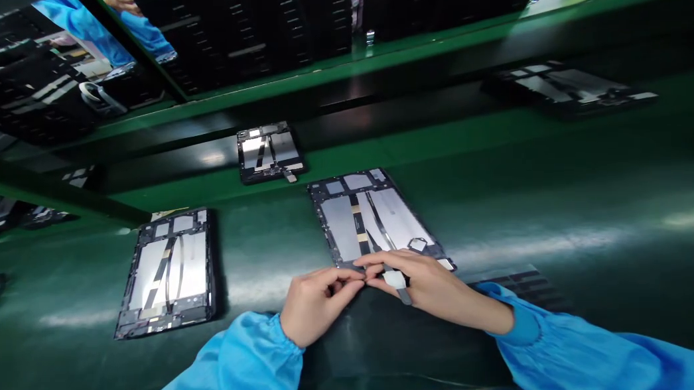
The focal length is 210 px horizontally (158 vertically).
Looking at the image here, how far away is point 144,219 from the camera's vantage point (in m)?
0.390

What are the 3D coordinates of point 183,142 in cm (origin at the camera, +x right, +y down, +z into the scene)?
(-58.7, -25.6, 64.1)

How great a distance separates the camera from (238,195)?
434 mm

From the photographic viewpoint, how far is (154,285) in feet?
0.975

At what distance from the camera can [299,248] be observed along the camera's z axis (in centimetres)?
36.3

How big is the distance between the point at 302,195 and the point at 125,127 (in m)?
0.969

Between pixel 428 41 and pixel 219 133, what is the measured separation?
86.8 cm

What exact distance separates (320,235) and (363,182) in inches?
5.93

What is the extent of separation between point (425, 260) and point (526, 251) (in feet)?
0.613

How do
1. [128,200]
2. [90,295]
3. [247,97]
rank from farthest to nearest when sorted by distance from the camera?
[247,97] > [128,200] > [90,295]

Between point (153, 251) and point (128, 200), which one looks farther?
point (128, 200)

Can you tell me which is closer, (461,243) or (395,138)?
(461,243)

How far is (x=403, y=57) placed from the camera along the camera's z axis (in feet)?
2.530

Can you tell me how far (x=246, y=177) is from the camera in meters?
0.432

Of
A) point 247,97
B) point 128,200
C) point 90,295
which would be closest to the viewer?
point 90,295

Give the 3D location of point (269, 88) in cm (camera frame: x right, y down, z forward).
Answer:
(-29.4, -54.8, 74.3)

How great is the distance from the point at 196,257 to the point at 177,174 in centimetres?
37.0

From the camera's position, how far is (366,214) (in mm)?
376

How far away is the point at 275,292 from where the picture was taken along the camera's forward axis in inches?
12.62

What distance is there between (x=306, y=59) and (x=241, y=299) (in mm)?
1015

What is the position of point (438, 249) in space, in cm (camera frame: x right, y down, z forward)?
(12.1, 9.9, 34.2)

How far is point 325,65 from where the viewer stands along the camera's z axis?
78.6 cm
